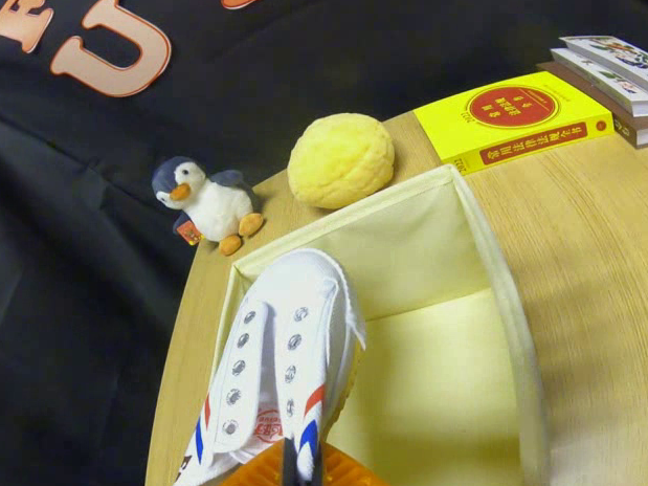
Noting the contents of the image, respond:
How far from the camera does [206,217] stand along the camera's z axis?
0.57 metres

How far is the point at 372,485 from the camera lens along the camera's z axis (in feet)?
0.28

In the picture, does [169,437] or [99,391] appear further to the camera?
[99,391]

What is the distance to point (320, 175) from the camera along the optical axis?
444mm

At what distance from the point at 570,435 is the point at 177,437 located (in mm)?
491

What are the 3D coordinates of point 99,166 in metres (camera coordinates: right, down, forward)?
(-0.608, -0.279, 0.795)

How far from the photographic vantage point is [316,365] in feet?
0.43

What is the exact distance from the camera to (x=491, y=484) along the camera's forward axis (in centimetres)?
17.3

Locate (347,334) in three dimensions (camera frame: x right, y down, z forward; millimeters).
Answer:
(11, 47, 149)

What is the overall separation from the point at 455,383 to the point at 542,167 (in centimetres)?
31.3

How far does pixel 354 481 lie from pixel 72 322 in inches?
37.28

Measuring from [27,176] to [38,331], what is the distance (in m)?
0.49

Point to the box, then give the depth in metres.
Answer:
(447, 383), 0.257 metres

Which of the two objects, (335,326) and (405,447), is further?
(405,447)

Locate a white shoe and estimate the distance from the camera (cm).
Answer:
(281, 363), 14.4 cm

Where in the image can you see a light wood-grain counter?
(615, 331)

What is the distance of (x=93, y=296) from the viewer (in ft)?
2.65

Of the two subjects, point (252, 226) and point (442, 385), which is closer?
point (442, 385)

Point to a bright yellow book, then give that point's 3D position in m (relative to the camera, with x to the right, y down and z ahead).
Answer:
(510, 124), at (0.242, -0.191, 0.381)

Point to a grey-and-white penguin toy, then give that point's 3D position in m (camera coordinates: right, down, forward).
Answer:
(208, 201), at (-0.192, -0.086, 0.560)

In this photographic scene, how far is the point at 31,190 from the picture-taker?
69.4 centimetres

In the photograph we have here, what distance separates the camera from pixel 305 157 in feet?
1.49

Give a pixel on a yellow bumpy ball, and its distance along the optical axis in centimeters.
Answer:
[340, 159], 43.1 centimeters
